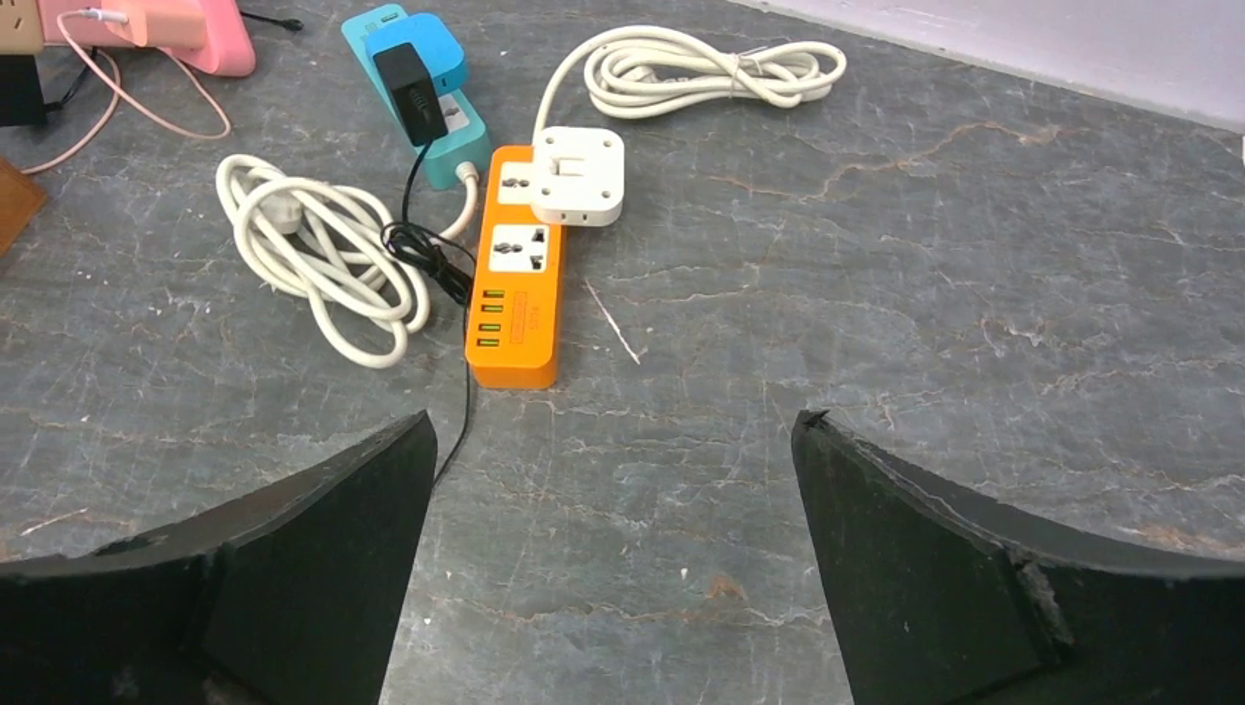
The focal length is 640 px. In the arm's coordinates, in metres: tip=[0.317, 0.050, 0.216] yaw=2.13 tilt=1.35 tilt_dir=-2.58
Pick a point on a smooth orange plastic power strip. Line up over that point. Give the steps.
Smooth orange plastic power strip: at (511, 323)
Spot straight below the gripper: (615, 562)
Offset right in the picture ~ -0.060 m
Offset up in the picture ~ 0.123 m
Picture right, in the arm's axes = (cos(yaw), sin(yaw)) = (cos(2.13), sin(2.13)) = (-0.531, 0.848)
Picture up, in the arm's axes = (-sin(yaw), cos(yaw)) = (-0.848, -0.531)
Move = offset right * picture right + offset up * picture up = -0.060 * (-0.531, 0.848) + 0.123 * (-0.848, -0.531) = (-0.072, -0.116) m
New position = tip + move = (0.317, 0.050) + (-0.072, -0.116) = (0.245, -0.066) m
Distance to move = sqrt((-0.072)**2 + (-0.116)**2) = 0.137 m
Lined up already (within 0.02 m)? 0.137 >= 0.02, so no
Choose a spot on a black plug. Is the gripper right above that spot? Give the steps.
Black plug: at (400, 65)
Spot straight below the gripper: (615, 562)
Offset right in the picture ~ -0.132 m
Offset up in the picture ~ 0.272 m
Picture right, in the arm's axes = (cos(yaw), sin(yaw)) = (cos(2.13), sin(2.13)) = (-0.531, 0.848)
Picture up, in the arm's axes = (-sin(yaw), cos(yaw)) = (-0.848, -0.531)
Move = offset right * picture right + offset up * picture up = -0.132 * (-0.531, 0.848) + 0.272 * (-0.848, -0.531) = (-0.161, -0.256) m
New position = tip + move = (0.317, 0.050) + (-0.161, -0.256) = (0.156, -0.206) m
Distance to move = sqrt((-0.161)**2 + (-0.256)**2) = 0.302 m
Lined up (within 0.02 m)? 0.302 >= 0.02, so no
